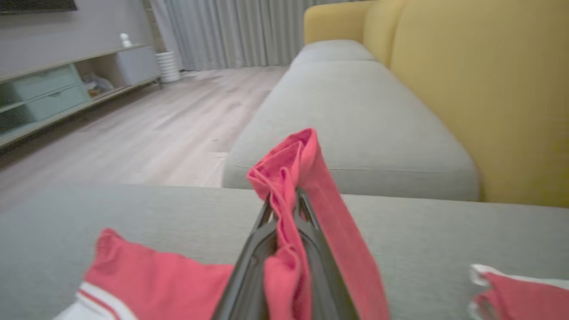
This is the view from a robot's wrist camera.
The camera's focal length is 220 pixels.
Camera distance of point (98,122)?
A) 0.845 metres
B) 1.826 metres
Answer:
B) 1.826 metres
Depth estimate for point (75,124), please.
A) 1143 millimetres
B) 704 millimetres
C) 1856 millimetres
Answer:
C) 1856 millimetres
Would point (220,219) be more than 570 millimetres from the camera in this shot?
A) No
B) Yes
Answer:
A) No
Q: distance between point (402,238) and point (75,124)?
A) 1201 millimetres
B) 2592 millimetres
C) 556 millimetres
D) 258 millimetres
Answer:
B) 2592 millimetres
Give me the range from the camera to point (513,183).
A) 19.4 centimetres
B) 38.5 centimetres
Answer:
B) 38.5 centimetres
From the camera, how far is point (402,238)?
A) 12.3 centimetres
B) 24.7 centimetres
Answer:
B) 24.7 centimetres
